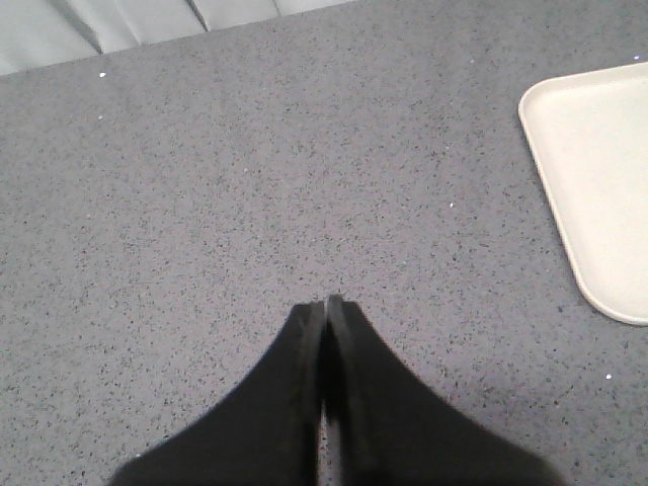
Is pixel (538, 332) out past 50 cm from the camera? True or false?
False.
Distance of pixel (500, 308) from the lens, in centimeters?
The depth is 33.8 cm.
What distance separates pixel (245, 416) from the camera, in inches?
Roughly 2.8 in.
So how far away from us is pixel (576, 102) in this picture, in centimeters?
Maybe 42.0 cm.
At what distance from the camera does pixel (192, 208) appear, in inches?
17.7 in or so.
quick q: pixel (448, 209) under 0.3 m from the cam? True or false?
False.
